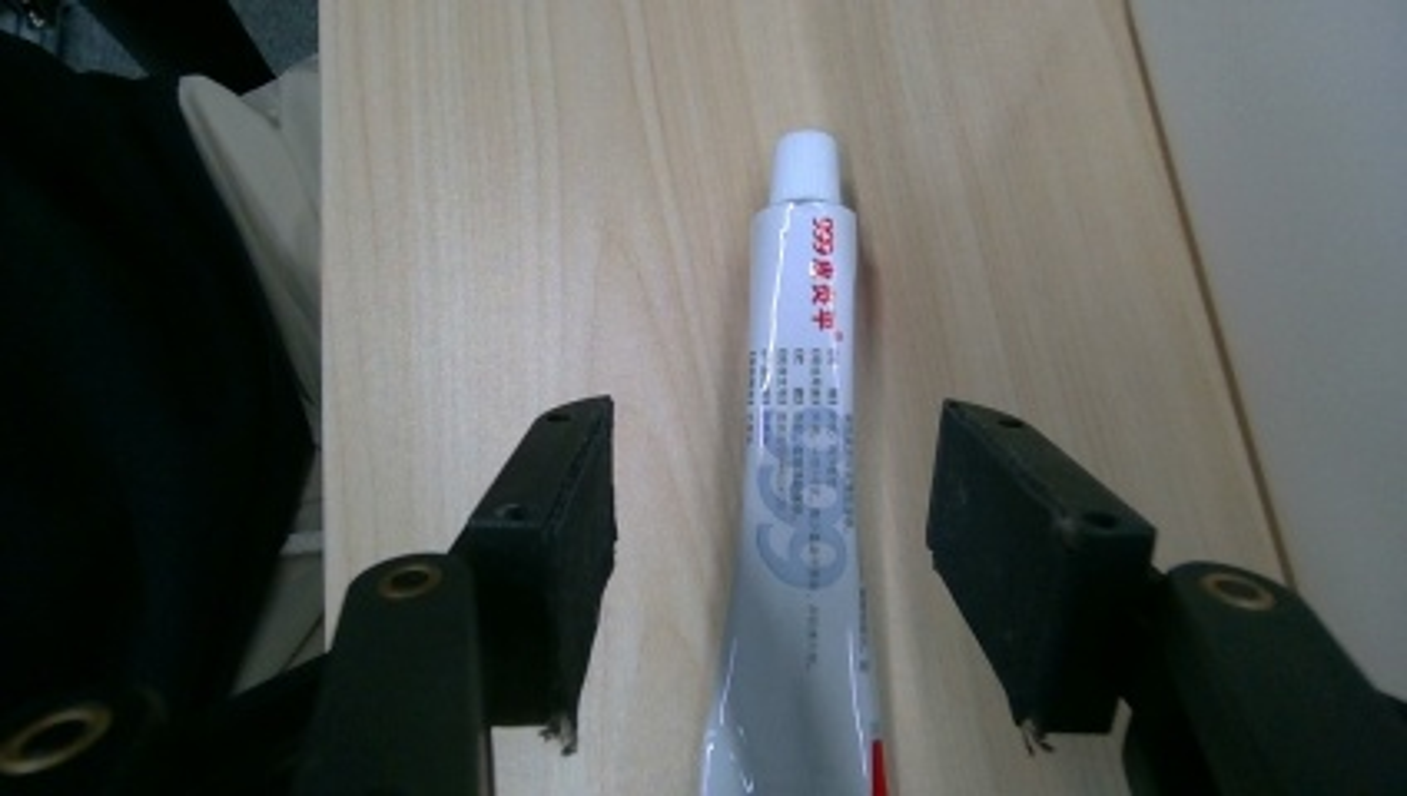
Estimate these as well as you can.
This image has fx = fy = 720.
What's the depth of the white tube in this frame? Answer in cm. A rough figure will do. It's about 13 cm away.
At what distance from the camera does the white lid appear? Answer in cm. A rough figure will do. About 15 cm.
